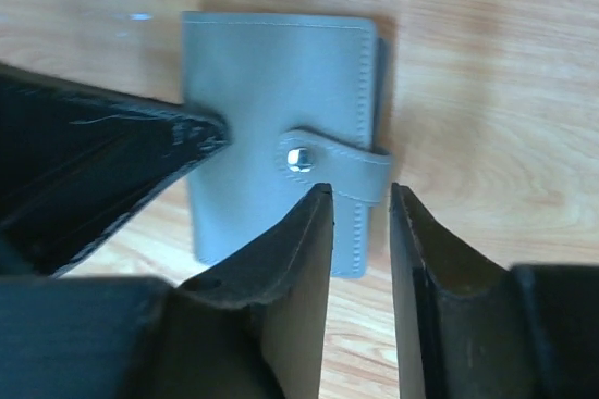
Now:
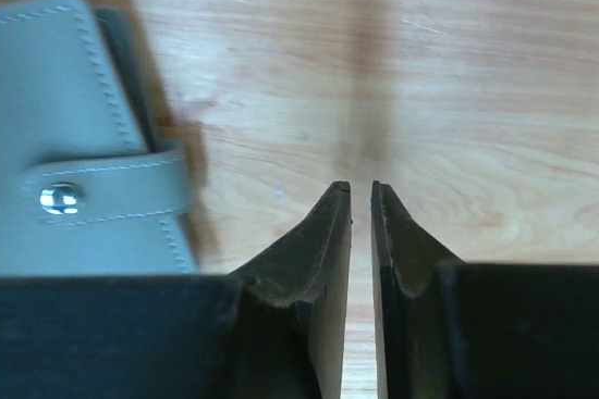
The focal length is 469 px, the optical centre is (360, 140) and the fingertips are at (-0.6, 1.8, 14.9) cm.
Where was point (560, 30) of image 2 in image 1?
out of view
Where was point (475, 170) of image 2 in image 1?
[538, 145]
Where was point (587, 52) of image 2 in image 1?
out of view
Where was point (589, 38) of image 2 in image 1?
out of view
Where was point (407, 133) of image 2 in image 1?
[478, 103]
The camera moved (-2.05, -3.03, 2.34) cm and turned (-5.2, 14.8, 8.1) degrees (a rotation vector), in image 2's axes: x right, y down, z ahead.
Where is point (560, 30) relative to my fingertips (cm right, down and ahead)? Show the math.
Same point in image 1: out of view, so can't triangulate
Depth ~ 14.3 cm
Right of the camera = (x - centre x) * depth / focal length = (560 - 360) * 14.3 / 469 = 6.1 cm
Down from the camera = (y - centre y) * depth / focal length = (30 - 140) * 14.3 / 469 = -3.4 cm
Offset = (right, down, depth) - fingertips = (6.1, -3.4, 14.3) - (-0.6, 1.8, 14.9) = (6.7, -5.2, -0.6) cm
If I closed now, would that point be between the fingertips? no
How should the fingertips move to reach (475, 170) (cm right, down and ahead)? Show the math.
Same point in image 1: (538, 145)
Lens distortion: small
With the camera's turn undone = (538, 145) rotated by (5.2, -14.8, -8.1) degrees = (406, 88)
Parallax in y = 88 - 170 = -82 px
Pixels from centre = 88 - 140 = -52 px
Depth = (focal length * move down - pixels from centre * move ahead) / parallax = (469 * (-3.03) - (-52) * 2.34) / (-82) = (-1421.07 - (-121.68)) / (-82) = -1299.39 / (-82) = 15.8 cm
Right of the camera = (x - centre x) * depth / focal length = (475 - 360) * 15.8 / 469 = 3.9 cm
Down from the camera = (y - centre y) * depth / focal length = (170 - 140) * 15.8 / 469 = 1.0 cm
Offset = (right, down, depth) - fingertips = (3.9, 1.0, 15.8) - (-0.6, 1.8, 14.9) = (4.5, -0.8, 0.9) cm
If I closed now, would that point be between the fingertips? maybe
